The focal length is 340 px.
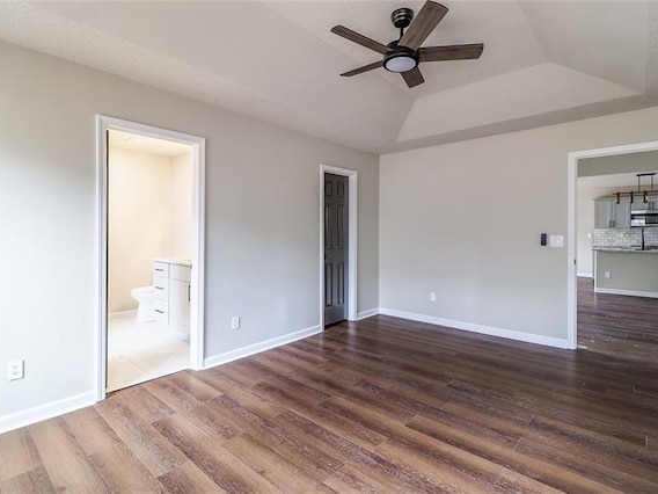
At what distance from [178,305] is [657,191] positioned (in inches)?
422

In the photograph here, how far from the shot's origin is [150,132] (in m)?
2.90

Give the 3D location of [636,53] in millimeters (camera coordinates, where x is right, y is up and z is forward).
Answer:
(2260, 1418, 2559)

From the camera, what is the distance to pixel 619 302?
21.8ft

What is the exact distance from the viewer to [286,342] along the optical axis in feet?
13.5

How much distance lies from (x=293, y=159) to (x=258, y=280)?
150 cm

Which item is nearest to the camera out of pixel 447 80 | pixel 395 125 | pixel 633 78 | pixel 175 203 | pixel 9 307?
pixel 9 307

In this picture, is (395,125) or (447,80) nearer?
(447,80)

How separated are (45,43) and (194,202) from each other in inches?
57.7

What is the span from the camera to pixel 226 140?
347 centimetres

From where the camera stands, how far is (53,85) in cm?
242

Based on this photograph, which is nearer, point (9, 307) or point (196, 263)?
point (9, 307)

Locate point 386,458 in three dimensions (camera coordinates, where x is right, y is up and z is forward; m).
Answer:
(0.33, -1.24, 2.02)

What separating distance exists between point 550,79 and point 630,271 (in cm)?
625

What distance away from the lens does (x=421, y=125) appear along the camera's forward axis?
171 inches

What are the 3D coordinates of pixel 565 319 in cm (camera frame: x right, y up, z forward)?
(271, -83, 397)

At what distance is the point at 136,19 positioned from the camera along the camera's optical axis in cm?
213

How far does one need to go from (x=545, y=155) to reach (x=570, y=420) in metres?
2.92

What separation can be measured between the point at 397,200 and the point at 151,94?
3595 millimetres

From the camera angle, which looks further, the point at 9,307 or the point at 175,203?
the point at 175,203

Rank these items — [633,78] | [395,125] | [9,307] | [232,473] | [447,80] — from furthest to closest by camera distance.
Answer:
[395,125] → [447,80] → [633,78] → [9,307] → [232,473]

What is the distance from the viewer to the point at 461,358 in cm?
366

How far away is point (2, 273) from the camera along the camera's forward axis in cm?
225
